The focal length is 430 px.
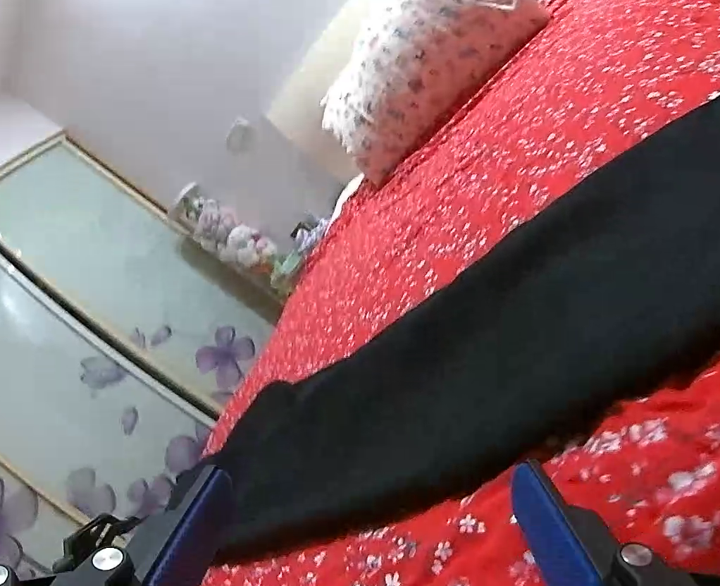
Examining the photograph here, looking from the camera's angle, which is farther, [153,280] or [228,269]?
[228,269]

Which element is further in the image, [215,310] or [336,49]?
[215,310]

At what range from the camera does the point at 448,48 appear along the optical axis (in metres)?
0.912

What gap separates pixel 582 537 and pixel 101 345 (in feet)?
6.867

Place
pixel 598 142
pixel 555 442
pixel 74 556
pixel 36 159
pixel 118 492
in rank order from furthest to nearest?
pixel 36 159, pixel 118 492, pixel 74 556, pixel 598 142, pixel 555 442

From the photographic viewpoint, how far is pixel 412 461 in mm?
201

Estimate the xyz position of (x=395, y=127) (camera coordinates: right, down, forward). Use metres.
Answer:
(0.089, -0.431, 1.076)

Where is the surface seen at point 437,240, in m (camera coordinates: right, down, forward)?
(0.081, -0.057, 0.458)

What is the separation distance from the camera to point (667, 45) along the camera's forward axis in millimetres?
266

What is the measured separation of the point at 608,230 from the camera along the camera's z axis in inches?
7.42

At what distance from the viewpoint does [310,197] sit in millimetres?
2144

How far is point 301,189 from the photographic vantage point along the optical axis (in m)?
2.132

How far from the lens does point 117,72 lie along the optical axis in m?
1.951

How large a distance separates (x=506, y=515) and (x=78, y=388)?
195.9cm

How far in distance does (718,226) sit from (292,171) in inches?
82.80

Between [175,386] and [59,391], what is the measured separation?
1.841ft

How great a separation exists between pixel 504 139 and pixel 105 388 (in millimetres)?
1842

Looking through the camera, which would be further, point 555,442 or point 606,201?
point 606,201

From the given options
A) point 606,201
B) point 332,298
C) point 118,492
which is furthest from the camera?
point 118,492

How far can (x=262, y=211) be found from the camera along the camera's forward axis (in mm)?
2255

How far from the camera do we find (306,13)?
63.42 inches

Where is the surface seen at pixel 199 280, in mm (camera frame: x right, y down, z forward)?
(-873, -86, 2278)

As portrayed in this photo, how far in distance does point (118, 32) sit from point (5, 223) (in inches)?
46.03
